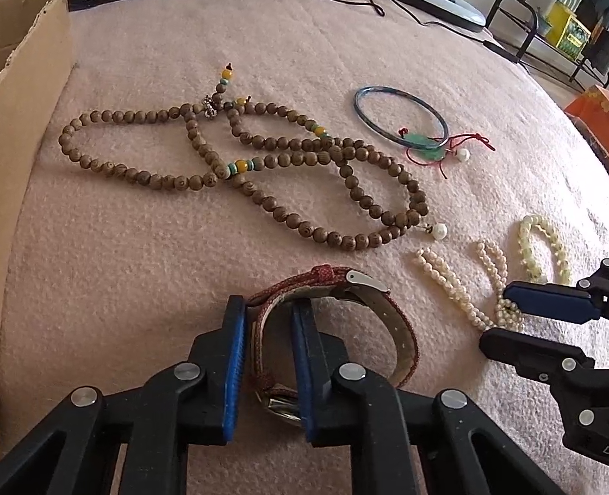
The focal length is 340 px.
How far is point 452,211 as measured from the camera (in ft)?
0.59

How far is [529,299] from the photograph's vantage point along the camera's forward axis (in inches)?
5.88

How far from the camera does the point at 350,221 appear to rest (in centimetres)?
15.6

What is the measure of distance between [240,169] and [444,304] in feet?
0.37

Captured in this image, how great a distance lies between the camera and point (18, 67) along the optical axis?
0.276 ft

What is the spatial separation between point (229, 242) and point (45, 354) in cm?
8.9

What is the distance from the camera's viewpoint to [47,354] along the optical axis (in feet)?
0.30

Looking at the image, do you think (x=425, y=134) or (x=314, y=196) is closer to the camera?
(x=314, y=196)

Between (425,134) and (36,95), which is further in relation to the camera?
(425,134)

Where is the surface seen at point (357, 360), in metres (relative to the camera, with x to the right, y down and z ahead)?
(0.021, 0.044, 0.125)

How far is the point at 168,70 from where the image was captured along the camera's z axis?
0.603 ft

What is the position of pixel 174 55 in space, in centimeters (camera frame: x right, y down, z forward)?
(-8.9, -13.4, 19.4)

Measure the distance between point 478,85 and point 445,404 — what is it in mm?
338

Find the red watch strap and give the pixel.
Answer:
(260, 342)

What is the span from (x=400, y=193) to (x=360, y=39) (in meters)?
0.19

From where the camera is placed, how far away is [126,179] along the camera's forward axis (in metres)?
0.14

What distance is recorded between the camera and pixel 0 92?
75mm

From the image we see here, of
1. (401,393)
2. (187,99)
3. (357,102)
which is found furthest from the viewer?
(357,102)
